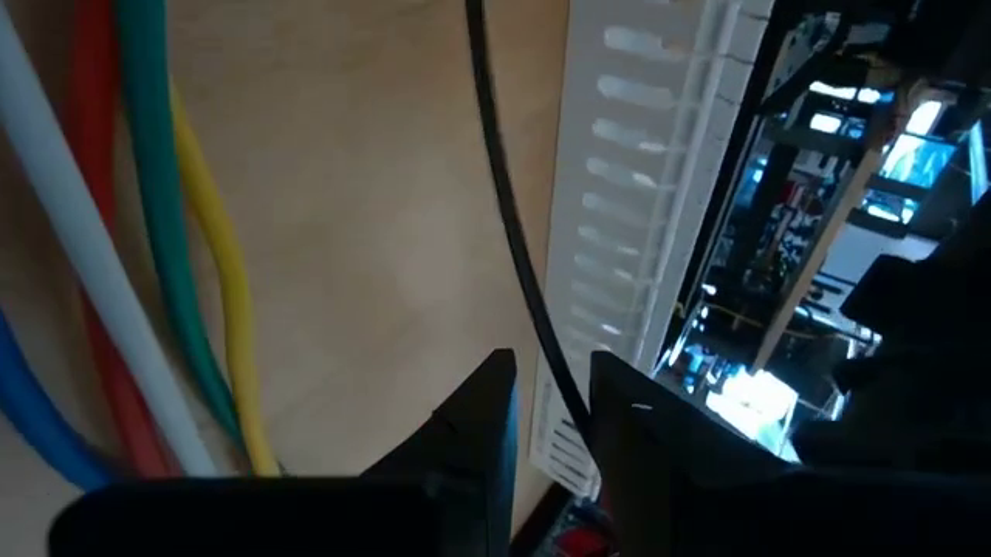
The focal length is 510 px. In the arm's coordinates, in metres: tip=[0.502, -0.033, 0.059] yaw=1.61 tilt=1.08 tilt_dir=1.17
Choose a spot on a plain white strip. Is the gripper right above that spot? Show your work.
Plain white strip: pixel (28, 121)
Spot straight below the gripper: (345, 274)
Offset right in the picture ~ -0.044 m
Offset up in the picture ~ 0.062 m
Picture right, in the arm's axes = (cos(yaw), sin(yaw)) = (cos(1.61), sin(1.61)) = (-0.039, 0.999)
Picture up, in the arm's axes = (-sin(yaw), cos(yaw)) = (-0.999, -0.039)
Move = offset right * picture right + offset up * picture up = -0.044 * (-0.039, 0.999) + 0.062 * (-0.999, -0.039) = (-0.060, -0.046) m
Goal = tip + move = (0.502, -0.033) + (-0.060, -0.046) = (0.442, -0.079) m
Length of the move = sqrt((-0.060)**2 + (-0.046)**2) = 0.076 m
Lined up (within 0.02 m)? 0.076 >= 0.02, so no
